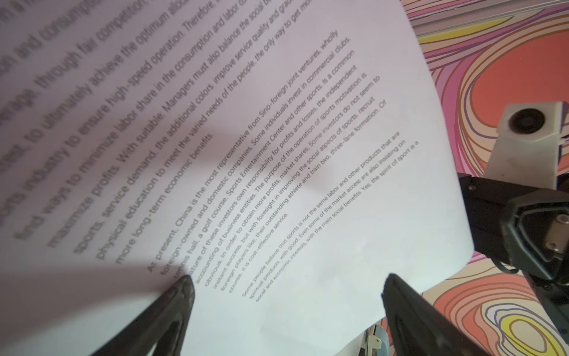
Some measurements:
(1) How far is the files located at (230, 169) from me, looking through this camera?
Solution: 10.1 centimeters.
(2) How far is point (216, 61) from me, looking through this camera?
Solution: 8.1 centimeters.
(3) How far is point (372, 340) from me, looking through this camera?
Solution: 56.0 centimeters.
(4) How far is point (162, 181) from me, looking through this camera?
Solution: 8.1 centimeters.
